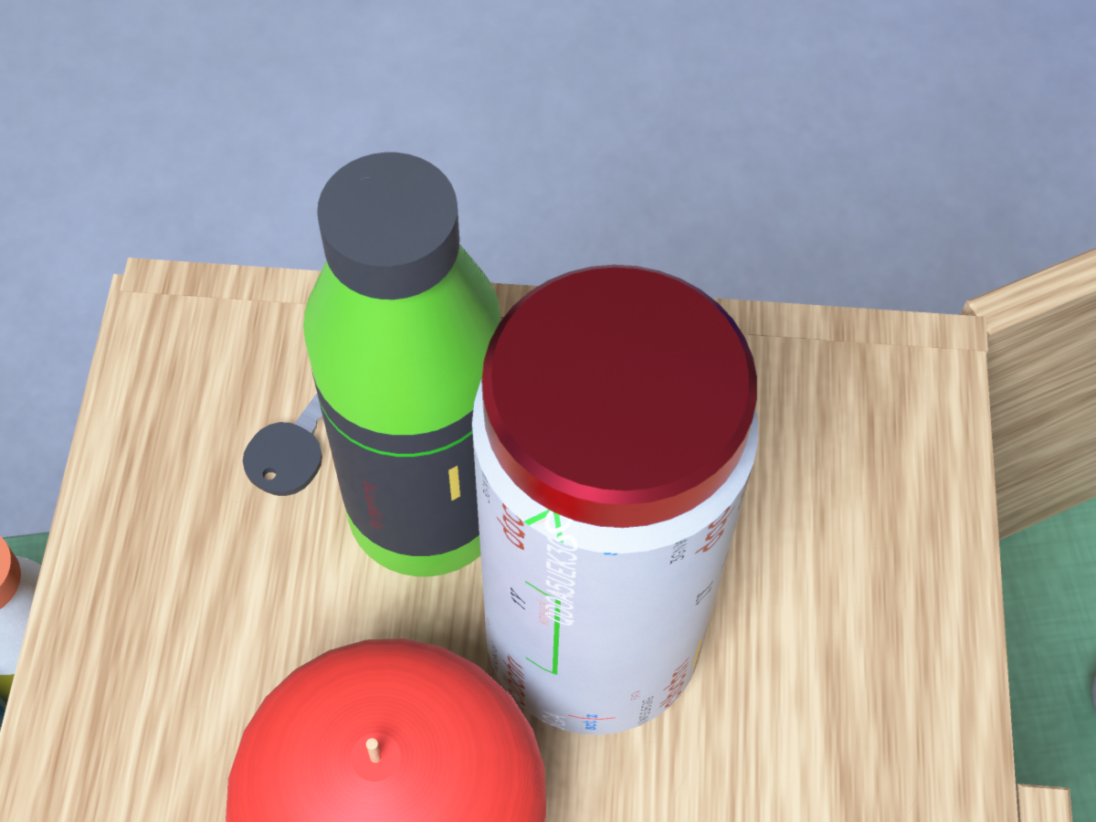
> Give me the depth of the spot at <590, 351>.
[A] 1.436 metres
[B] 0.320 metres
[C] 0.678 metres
[B] 0.320 metres
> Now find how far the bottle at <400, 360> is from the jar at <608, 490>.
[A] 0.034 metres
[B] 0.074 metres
[B] 0.074 metres
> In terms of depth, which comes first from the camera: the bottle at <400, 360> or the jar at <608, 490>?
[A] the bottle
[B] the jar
[B] the jar
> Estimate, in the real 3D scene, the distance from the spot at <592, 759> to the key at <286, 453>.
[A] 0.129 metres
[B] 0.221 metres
[A] 0.129 metres
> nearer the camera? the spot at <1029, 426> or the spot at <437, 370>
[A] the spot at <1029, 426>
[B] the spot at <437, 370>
[B] the spot at <437, 370>
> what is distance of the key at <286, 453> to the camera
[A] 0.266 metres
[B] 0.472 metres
[B] 0.472 metres
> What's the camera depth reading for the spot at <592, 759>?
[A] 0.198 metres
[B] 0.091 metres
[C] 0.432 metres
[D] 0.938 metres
[C] 0.432 metres
